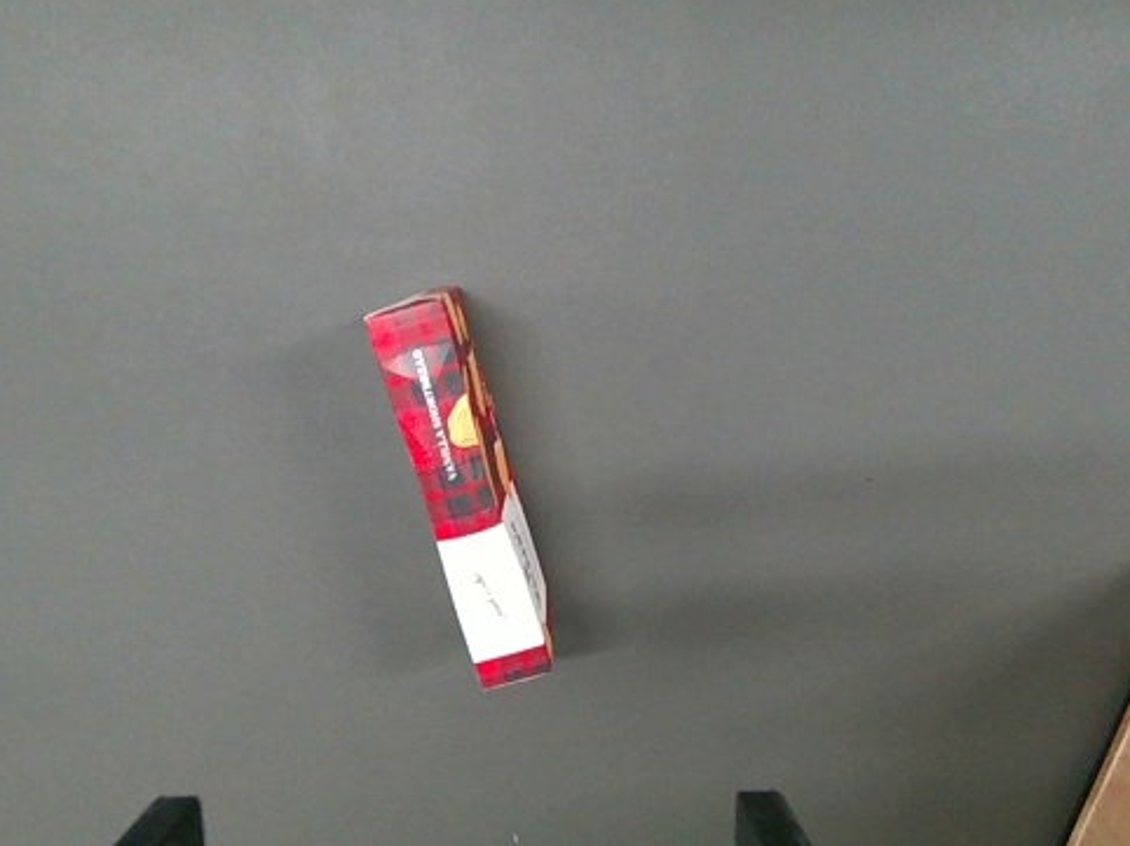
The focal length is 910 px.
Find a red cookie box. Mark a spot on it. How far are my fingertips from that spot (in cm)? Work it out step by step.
Where the fingertips would meet: pixel (461, 798), depth ~ 16.3 cm
Red cookie box: pixel (460, 486), depth ~ 47.9 cm
Forward = object depth - fingertip depth = 47.9 - 16.3 = 31.6 cm
Right of the fingertips ~ -2.4 cm
Down from the fingertips ~ -6.3 cm
Straight-line distance = sqrt(forward**2 + right**2 + down**2) = sqrt(31.6**2 + (-2.4)**2 + (-6.3)**2) = 32.3 cm
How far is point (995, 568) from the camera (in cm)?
59.8
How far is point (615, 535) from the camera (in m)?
0.591
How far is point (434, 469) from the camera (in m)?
0.476
